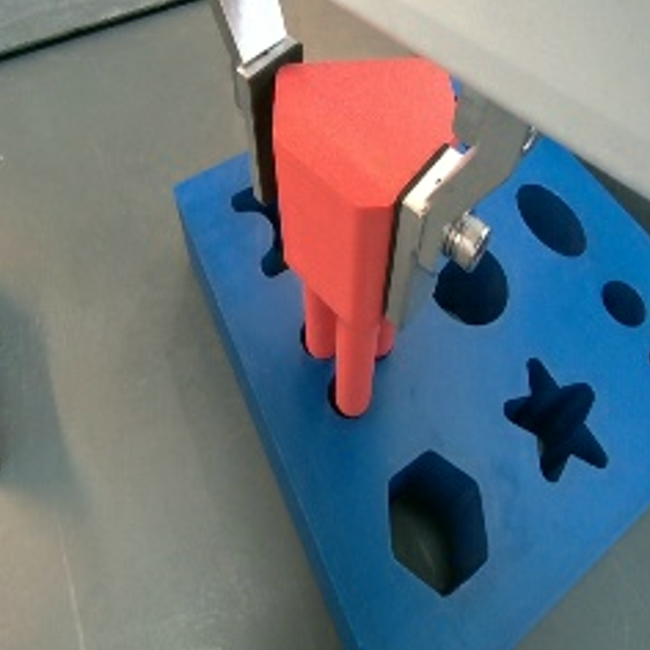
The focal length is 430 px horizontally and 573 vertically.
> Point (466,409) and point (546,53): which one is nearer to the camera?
point (546,53)
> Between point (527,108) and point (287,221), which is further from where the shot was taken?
point (287,221)
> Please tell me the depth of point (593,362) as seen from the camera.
211 mm
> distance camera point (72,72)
360 mm
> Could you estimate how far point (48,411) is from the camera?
237 mm
